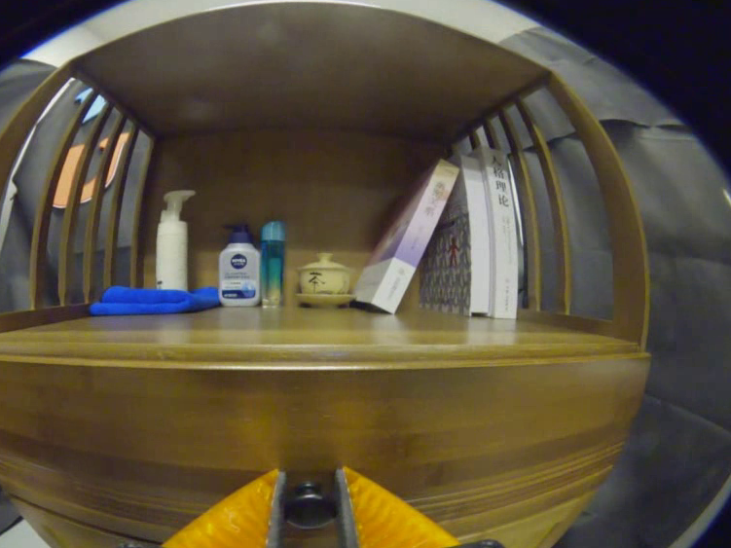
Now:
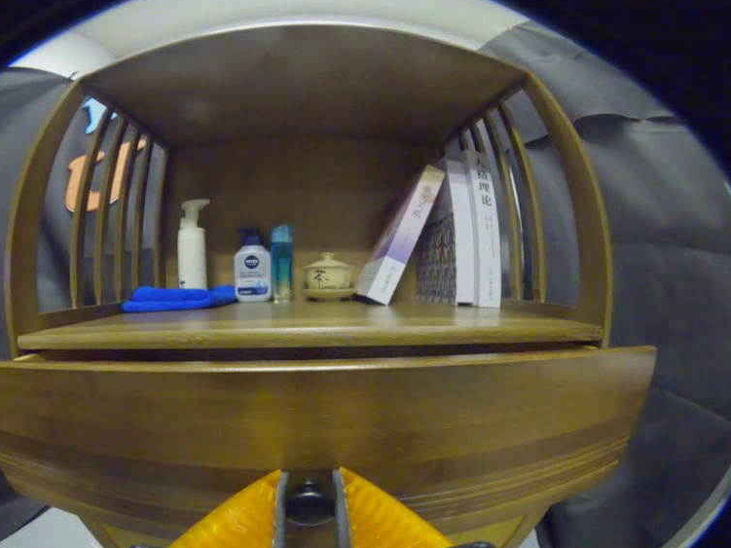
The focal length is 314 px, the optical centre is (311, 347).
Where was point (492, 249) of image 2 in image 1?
[508, 255]
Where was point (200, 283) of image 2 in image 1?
[179, 284]
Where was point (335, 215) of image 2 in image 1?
[333, 213]
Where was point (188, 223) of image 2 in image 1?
[169, 216]
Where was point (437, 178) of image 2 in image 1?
[451, 174]
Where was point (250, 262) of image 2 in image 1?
[237, 261]
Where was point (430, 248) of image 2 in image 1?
[438, 252]
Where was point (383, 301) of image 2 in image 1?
[388, 309]
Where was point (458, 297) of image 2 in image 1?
[472, 306]
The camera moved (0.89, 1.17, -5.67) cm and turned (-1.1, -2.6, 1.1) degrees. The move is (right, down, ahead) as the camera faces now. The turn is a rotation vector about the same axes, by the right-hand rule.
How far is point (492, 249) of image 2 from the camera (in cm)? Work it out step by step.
Same point in image 1: (508, 255)
Lens distortion: too large to triangulate
Depth: about 35.5 cm
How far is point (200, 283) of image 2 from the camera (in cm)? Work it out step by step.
Same point in image 1: (179, 284)
Lens distortion: too large to triangulate
Depth: about 45.9 cm
